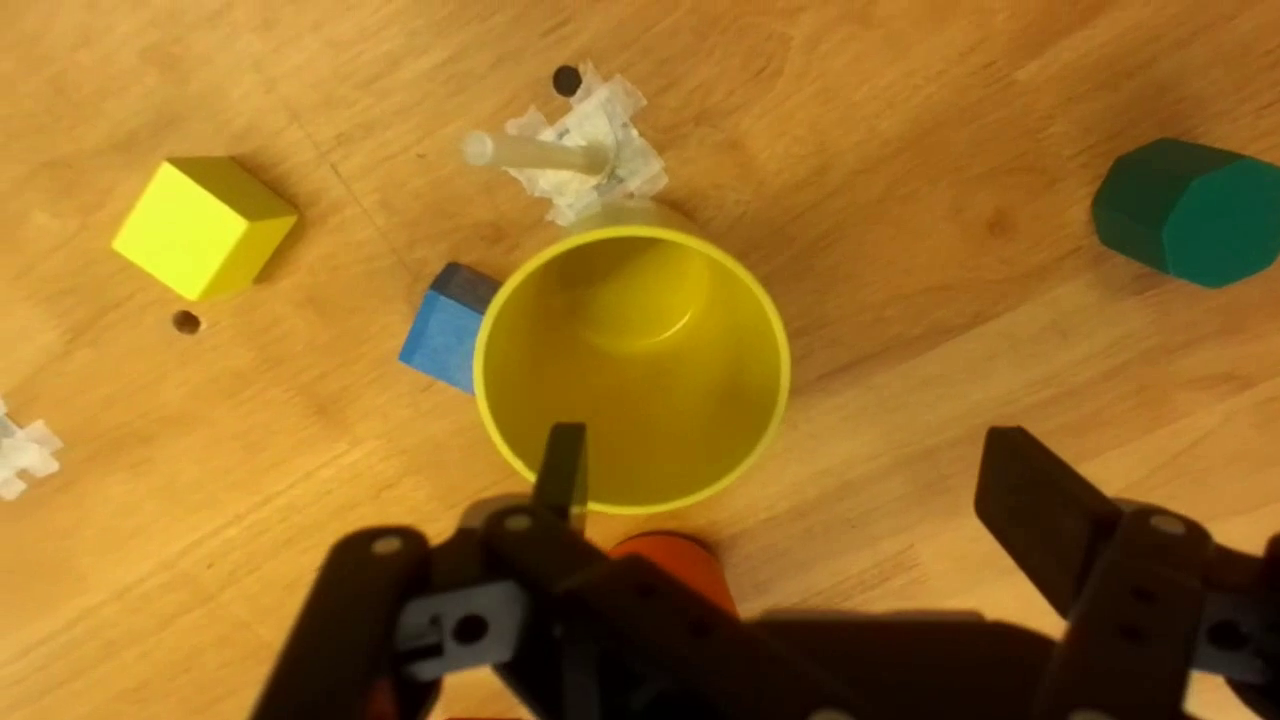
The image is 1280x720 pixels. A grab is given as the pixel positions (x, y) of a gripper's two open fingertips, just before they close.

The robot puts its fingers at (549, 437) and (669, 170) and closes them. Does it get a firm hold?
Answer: Yes

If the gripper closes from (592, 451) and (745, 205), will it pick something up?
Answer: Yes

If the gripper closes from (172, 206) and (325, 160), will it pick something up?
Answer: No

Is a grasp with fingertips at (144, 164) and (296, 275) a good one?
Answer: Yes

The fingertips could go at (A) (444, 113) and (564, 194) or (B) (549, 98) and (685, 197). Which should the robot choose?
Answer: A

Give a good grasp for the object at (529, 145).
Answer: [[506, 188], [550, 101]]

